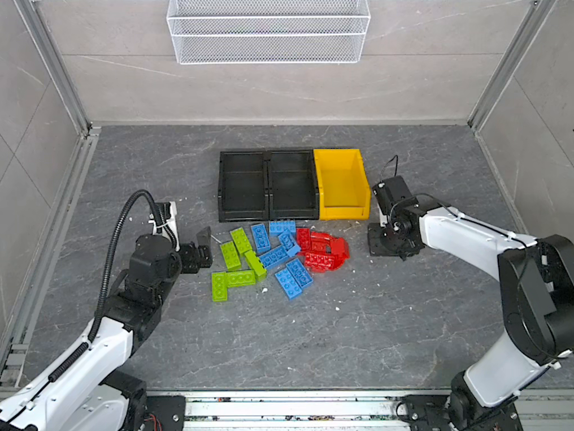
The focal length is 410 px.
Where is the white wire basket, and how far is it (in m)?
(336, 31), 0.957 m
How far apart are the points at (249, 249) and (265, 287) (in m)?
0.092
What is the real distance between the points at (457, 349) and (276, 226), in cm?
45.2
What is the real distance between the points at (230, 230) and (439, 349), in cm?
51.0
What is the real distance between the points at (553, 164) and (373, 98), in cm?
47.4
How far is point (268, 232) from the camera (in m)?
0.984
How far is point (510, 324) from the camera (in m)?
0.507
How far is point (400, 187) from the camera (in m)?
0.780
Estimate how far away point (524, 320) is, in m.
0.483
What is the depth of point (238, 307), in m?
0.884
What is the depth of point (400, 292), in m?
0.909
